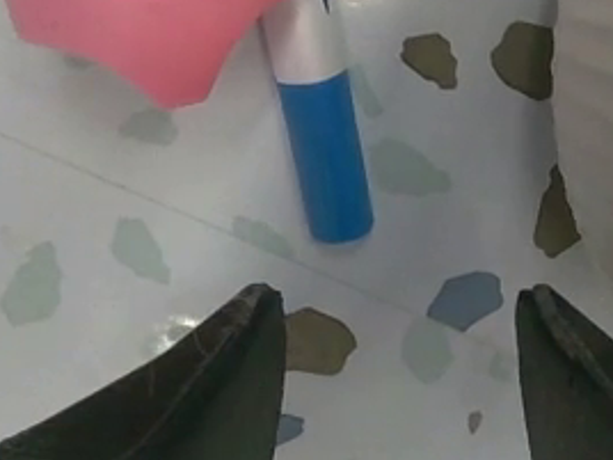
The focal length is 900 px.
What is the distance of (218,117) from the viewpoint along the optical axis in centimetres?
16.6

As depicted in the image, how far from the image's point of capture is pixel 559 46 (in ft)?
0.458

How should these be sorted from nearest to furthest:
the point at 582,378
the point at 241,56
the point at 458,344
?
the point at 582,378, the point at 241,56, the point at 458,344

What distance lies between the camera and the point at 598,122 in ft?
0.387

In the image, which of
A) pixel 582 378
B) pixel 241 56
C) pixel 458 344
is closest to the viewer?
pixel 582 378

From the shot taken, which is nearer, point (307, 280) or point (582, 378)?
point (582, 378)

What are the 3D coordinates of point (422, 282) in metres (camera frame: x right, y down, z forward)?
(0.023, 0.010, 0.178)

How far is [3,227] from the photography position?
0.170m

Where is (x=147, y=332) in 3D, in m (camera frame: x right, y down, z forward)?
(-0.030, 0.020, 0.178)

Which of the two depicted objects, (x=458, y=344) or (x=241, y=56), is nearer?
(x=241, y=56)

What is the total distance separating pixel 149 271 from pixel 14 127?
1.39 inches

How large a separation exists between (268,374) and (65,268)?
53 mm

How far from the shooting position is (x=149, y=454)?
84 millimetres

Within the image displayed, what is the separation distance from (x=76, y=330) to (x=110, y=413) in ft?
0.278

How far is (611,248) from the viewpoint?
0.123m

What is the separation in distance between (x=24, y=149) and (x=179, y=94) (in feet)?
0.155

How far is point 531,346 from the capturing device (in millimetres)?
139

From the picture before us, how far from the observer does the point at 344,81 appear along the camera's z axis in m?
0.158

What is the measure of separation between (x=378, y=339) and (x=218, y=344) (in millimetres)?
69

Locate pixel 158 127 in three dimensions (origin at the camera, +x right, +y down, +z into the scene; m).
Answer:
(-0.026, -0.019, 0.166)

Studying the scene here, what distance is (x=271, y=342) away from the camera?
5.66 inches

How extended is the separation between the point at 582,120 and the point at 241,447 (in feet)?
0.214
